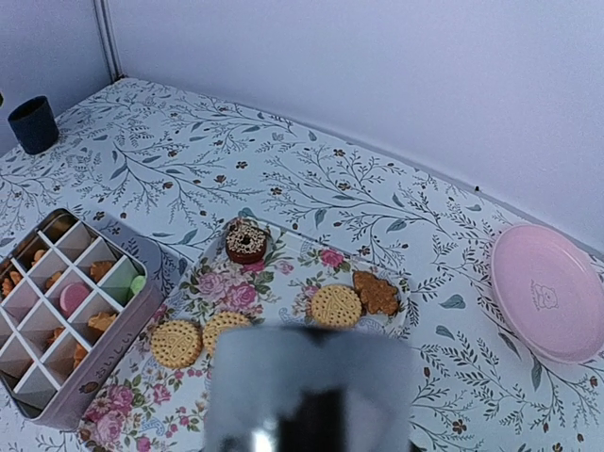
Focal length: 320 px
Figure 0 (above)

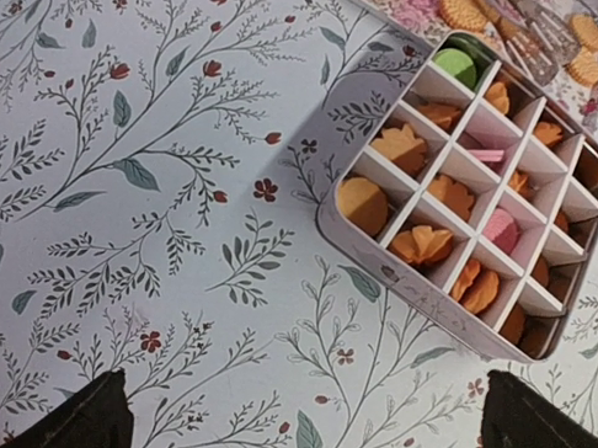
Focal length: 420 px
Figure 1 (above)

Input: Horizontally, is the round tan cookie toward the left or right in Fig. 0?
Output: left
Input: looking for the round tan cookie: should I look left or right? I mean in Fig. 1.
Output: right
